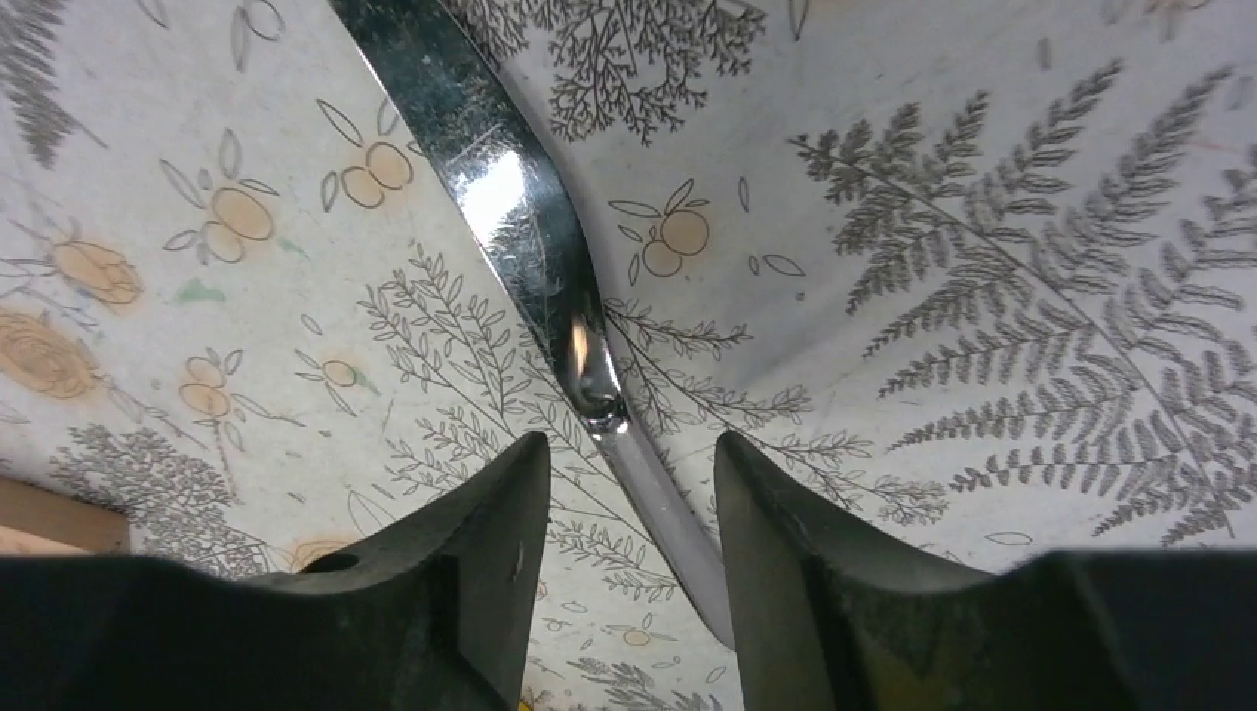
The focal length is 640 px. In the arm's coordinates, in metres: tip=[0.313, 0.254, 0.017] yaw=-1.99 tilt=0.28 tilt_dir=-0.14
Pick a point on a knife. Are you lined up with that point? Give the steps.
Knife: at (495, 169)
Spot straight below the gripper: (635, 412)
Offset right in the image ≈ -0.026 m
Offset up in the image ≈ 0.059 m
Image right, in the arm's axes = (cos(yaw), sin(yaw)) = (cos(-1.99), sin(-1.99)) = (-0.407, -0.913)
Image up, in the arm's axes = (-sin(yaw), cos(yaw)) = (0.913, -0.407)
Move = offset right × image right + offset up × image up = -0.026 × (-0.407, -0.913) + 0.059 × (0.913, -0.407) = (0.064, 0.000) m
Goal = tip + move = (0.313, 0.254) + (0.064, 0.000) = (0.377, 0.254) m
Distance to move = √(0.064² + 0.000²) = 0.064 m
Lined up (within 0.02 m)? 0.064 ≥ 0.02, so no
